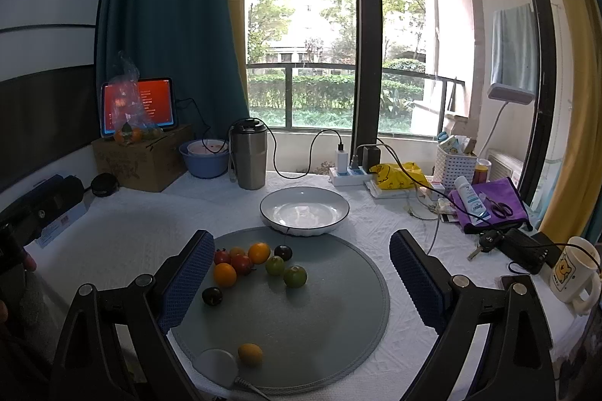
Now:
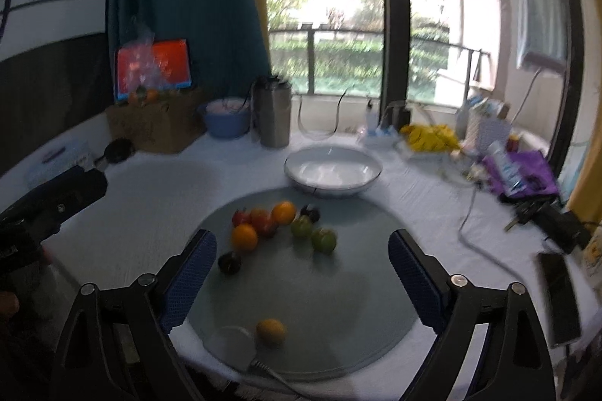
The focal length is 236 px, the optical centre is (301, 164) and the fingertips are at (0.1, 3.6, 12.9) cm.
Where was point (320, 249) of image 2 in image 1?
[292, 284]
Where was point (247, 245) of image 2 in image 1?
[226, 282]
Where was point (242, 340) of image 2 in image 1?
[226, 361]
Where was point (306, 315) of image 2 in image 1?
[281, 340]
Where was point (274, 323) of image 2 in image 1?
[253, 347]
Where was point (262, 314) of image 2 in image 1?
[242, 340]
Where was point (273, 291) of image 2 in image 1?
[251, 321]
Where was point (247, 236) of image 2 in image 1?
[226, 273]
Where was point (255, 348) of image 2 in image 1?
[237, 368]
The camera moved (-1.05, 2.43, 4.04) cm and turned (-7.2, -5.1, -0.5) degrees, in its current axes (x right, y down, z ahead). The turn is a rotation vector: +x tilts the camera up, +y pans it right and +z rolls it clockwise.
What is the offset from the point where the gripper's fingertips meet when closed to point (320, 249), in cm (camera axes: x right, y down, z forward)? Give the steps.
In image 1: (292, 284)
Lens distortion: small
With the camera's turn undone = (292, 284) rotated by (7.2, 5.1, 0.5) degrees = (312, 249)
Disparity in x = 312 - 320 = -8 px, too small to triangulate
Depth by eye ~ 27.1 cm
Right of the camera ~ 2.3 cm
Down from the camera ~ 10.2 cm
From the fingertips = (right, down, depth) - fingertips = (2.3, 10.2, 27.1) - (0.1, 3.6, 12.9) = (2.2, 6.6, 14.2) cm
Between the fingers? no
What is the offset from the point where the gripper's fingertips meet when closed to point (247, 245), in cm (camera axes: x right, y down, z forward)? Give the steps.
In image 1: (226, 282)
Lens distortion: too large to triangulate
Depth by eye ~ 26.9 cm
Right of the camera ~ -6.6 cm
Down from the camera ~ 9.8 cm
From the fingertips = (right, down, depth) - fingertips = (-6.6, 9.8, 26.9) - (0.1, 3.6, 12.9) = (-6.7, 6.2, 14.0) cm
Between the fingers? no
